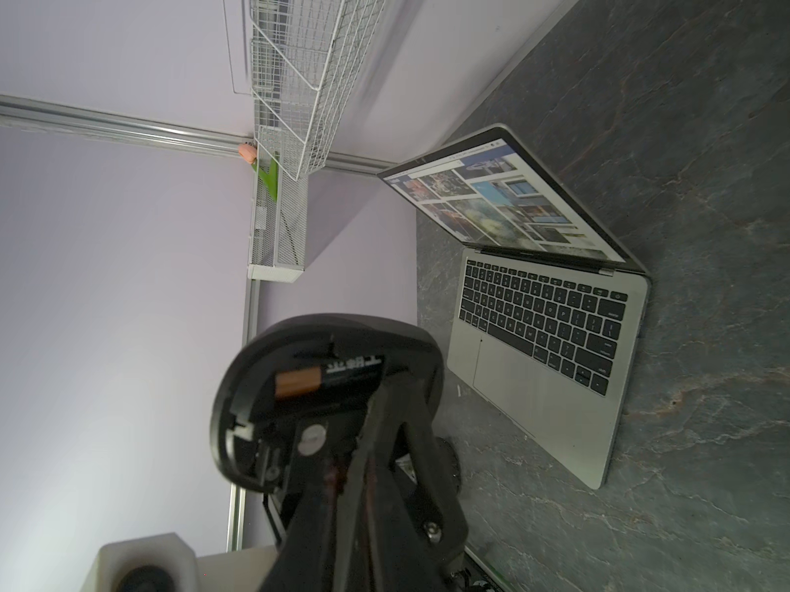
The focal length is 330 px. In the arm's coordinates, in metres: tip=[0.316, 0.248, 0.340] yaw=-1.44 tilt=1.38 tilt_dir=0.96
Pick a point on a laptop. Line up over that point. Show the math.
Laptop: at (553, 286)
Going straight down, the gripper lands: right of the image
Offset right in the image ≈ -0.218 m
Offset up in the image ≈ 0.134 m
Image right, in the arm's axes = (cos(yaw), sin(yaw)) = (cos(-1.44), sin(-1.44)) = (0.130, -0.991)
Image up, in the arm's axes = (-sin(yaw), cos(yaw)) = (0.991, 0.130)
Move = offset right * image right + offset up * image up = -0.218 * (0.130, -0.991) + 0.134 * (0.991, 0.130) = (0.104, 0.233) m
New position = tip + move = (0.316, 0.248) + (0.104, 0.233) = (0.420, 0.481) m
Distance to move = sqrt(0.104^2 + 0.233^2) = 0.255 m
Lined up to begin with (within 0.02 m)? 0.255 >= 0.02, so no
